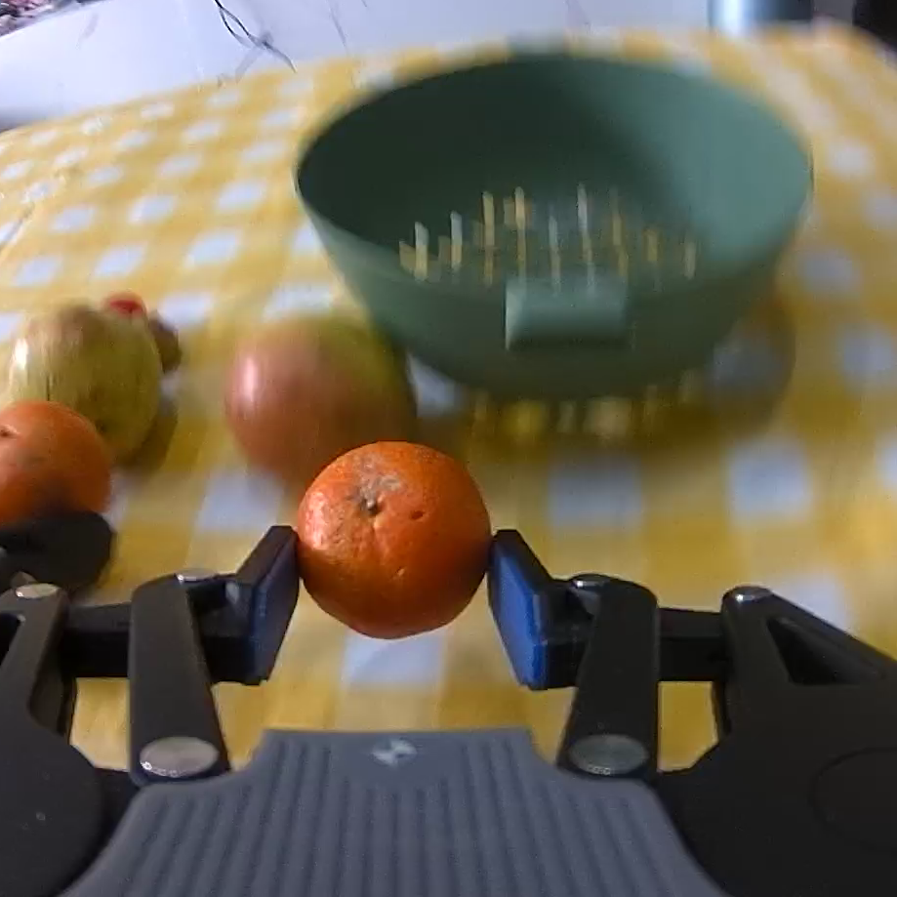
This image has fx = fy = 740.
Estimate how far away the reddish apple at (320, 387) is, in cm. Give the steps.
Real span ~ 6.1 cm
Edges: (232, 432), (395, 350)
Apparent span = sqrt((395 - 232)**2 + (432 - 350)**2) = 182 px
Depth = focal length * real span / apparent span = 740 * 6.1 / 182 = 24.8 cm
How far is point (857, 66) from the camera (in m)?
0.464
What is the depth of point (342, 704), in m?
0.201
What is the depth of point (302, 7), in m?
1.611
